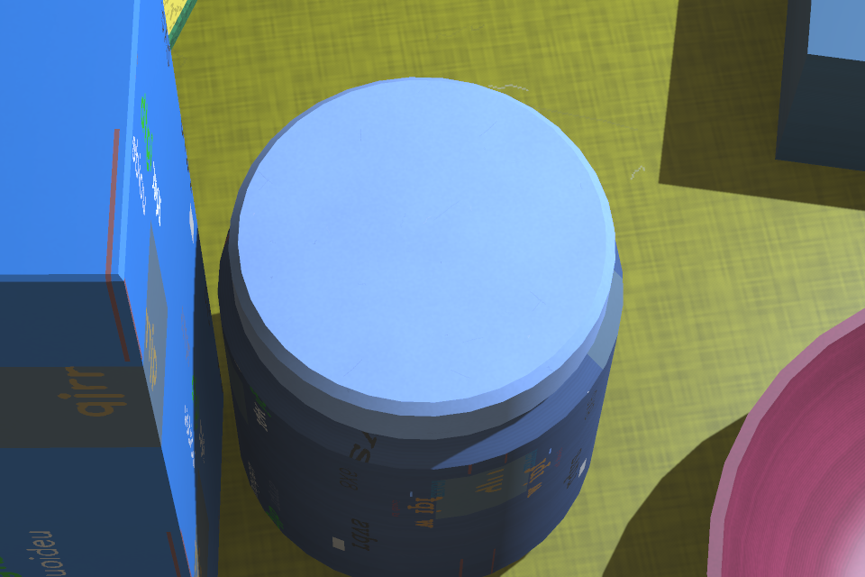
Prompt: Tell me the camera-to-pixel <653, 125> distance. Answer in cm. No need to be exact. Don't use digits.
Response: Fifty-six centimetres.

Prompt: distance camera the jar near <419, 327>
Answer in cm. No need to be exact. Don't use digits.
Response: Forty-two centimetres.

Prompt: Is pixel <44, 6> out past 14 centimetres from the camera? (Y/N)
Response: Y.

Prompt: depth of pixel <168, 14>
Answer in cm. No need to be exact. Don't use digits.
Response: Fifty-five centimetres.

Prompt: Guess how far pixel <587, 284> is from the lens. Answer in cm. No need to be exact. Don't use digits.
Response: Forty-three centimetres.

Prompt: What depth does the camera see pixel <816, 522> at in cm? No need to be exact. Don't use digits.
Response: Forty-nine centimetres.

